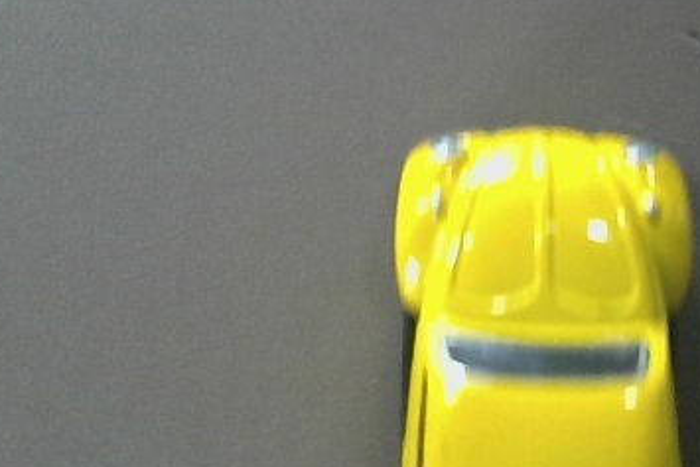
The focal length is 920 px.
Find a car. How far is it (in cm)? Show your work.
Location: (543, 237)
Edge pixels: (411, 355), (670, 359)
Size in pixels = sqrt((670 - 411)**2 + (359 - 355)**2) = 259 px
Real size ~ 3.6 cm
Depth = focal length * real size / size in pixels = 920 * 3.6 / 259 = 12.8 cm
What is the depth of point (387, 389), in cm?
16.5
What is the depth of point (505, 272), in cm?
13.1
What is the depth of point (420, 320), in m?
0.14
